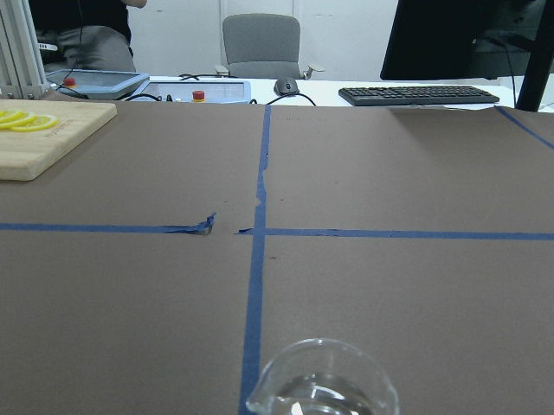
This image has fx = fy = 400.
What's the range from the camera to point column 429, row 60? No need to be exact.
Approx. 74 centimeters
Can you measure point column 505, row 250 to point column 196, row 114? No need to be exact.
Approx. 48 centimeters
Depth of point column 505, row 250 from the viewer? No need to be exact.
Approx. 34 centimeters
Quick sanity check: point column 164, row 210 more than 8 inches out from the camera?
Yes
